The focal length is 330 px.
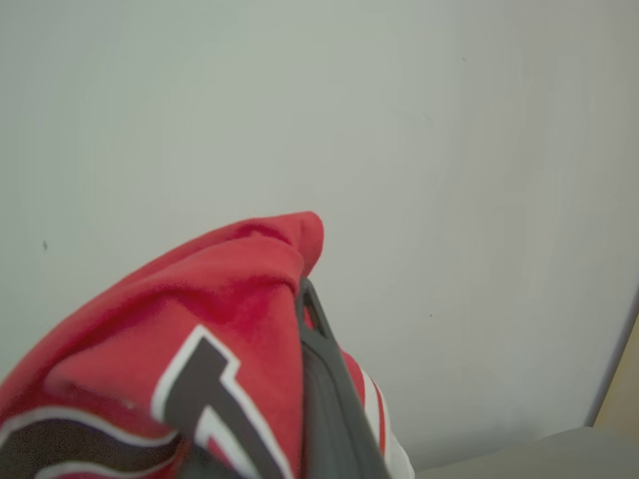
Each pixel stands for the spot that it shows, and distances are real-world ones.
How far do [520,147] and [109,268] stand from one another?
58.6cm

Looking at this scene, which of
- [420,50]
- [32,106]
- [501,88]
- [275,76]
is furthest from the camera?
[501,88]

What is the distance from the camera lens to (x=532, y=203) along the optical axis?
0.562m

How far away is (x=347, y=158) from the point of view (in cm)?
40.6

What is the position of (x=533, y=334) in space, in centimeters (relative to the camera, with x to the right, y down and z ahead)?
(41.6, 18.6, 64.5)

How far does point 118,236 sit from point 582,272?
84.0 cm

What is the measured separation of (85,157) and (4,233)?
0.101 m

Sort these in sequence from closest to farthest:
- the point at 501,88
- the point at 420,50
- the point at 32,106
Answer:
the point at 32,106
the point at 420,50
the point at 501,88

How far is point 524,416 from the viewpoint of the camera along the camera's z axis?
70.1 centimetres

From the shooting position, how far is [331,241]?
41.7 cm

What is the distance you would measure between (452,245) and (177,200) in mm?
394

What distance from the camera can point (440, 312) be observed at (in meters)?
0.524

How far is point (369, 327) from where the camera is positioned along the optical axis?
0.468m

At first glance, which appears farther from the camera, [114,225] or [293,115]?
[293,115]

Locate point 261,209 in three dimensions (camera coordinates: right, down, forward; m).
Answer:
(-0.067, -0.035, 0.371)

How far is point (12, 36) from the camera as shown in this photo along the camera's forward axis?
25.1cm

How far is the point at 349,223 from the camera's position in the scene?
0.424 meters

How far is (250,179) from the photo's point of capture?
0.360m

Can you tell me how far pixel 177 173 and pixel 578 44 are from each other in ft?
2.003

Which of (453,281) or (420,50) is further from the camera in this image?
(453,281)

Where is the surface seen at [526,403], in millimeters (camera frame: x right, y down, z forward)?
(445, 352, 695)

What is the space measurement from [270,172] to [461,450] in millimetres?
643

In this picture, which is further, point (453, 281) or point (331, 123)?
point (453, 281)
